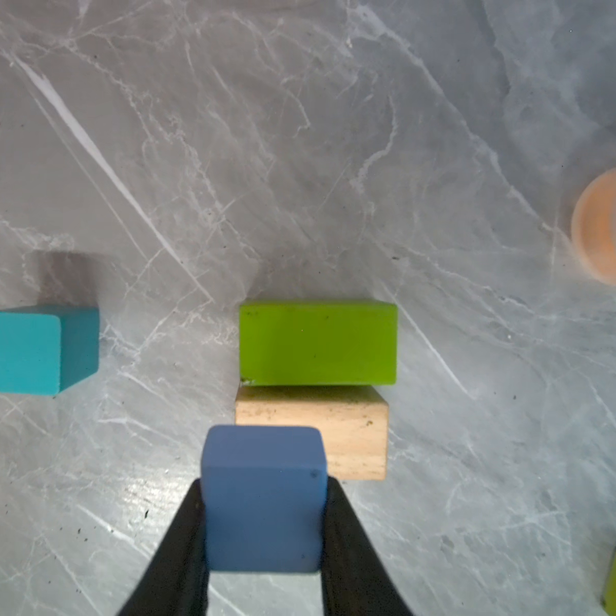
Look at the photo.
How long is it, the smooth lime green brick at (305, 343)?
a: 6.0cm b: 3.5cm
a
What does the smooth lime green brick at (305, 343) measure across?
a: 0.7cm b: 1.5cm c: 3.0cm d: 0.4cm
c
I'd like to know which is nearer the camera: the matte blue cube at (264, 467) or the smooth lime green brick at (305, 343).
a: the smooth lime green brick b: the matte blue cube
b
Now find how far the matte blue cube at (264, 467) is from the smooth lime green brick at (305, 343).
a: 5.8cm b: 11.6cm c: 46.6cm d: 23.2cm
a
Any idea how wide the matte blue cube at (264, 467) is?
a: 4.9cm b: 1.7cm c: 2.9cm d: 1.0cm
c
